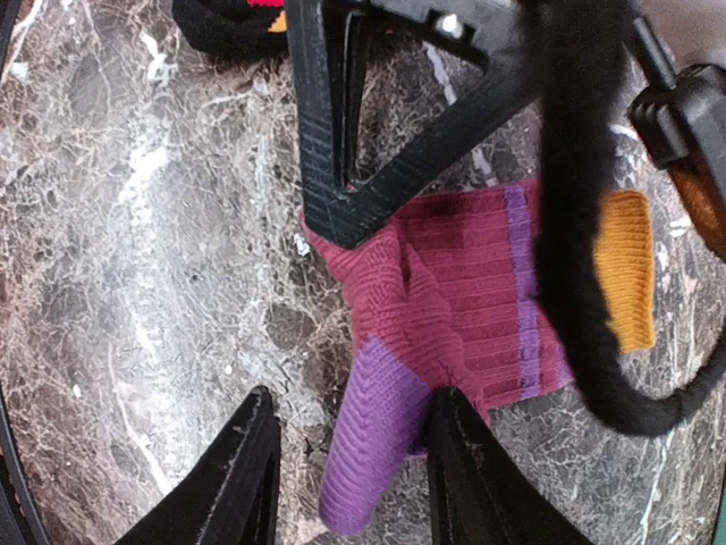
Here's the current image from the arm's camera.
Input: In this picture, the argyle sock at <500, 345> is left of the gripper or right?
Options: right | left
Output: right
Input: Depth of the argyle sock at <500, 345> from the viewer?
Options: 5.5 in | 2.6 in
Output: 5.5 in
